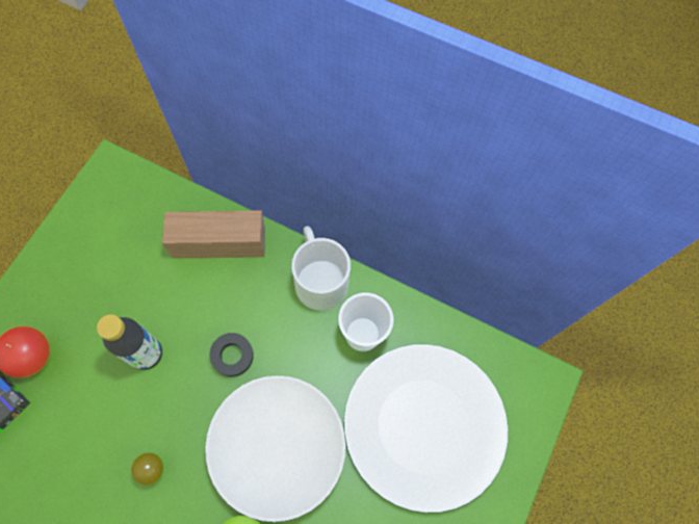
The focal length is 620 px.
- line length the cup located at 365,320 to the block located at 214,234 (cm): 26
- the cup located at 365,320 depth (from camera) (cm): 94
- the surface at 378,442 depth value (cm): 88
- farther from lens, the plate located at 425,428 or the surface at 561,445: surface at 561,445
- the surface at 450,357 distance from viewpoint (cm): 91
